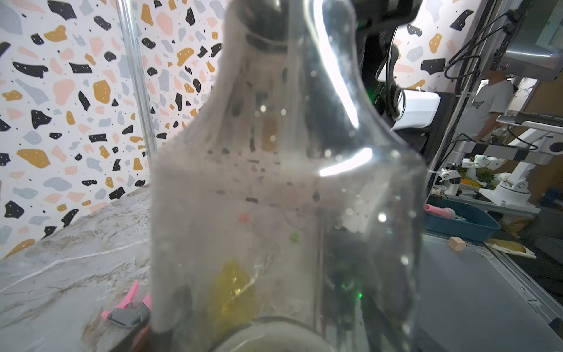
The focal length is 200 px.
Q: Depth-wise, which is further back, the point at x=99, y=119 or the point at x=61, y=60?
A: point at x=99, y=119
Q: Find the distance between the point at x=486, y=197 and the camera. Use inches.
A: 36.9
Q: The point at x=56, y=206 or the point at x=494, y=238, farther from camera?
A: point at x=494, y=238
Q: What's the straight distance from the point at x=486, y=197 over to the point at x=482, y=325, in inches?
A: 31.1
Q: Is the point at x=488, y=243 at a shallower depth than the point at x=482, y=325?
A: No
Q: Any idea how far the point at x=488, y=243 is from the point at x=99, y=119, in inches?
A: 52.9
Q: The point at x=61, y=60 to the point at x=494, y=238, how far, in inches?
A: 57.0
